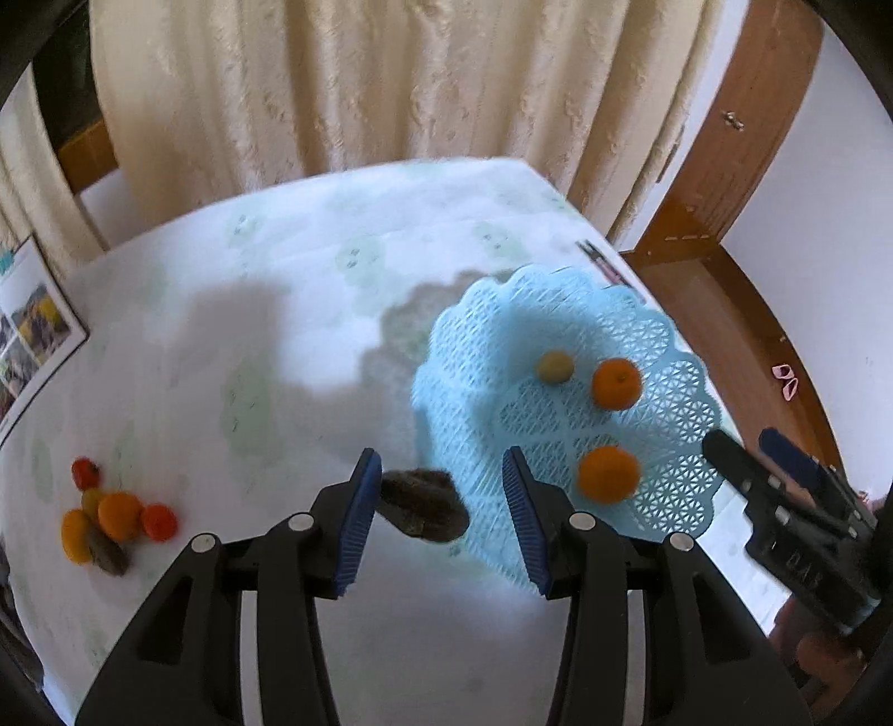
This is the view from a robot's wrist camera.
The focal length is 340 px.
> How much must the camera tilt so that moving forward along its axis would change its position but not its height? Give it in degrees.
Approx. 59 degrees.
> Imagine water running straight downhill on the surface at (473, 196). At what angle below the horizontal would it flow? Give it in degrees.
Approx. 0 degrees.
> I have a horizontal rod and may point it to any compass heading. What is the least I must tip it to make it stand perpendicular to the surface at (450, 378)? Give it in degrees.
Approx. 37 degrees.
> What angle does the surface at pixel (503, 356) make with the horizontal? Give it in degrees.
Approx. 37 degrees.
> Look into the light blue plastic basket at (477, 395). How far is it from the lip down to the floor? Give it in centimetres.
Approx. 5.0 cm.
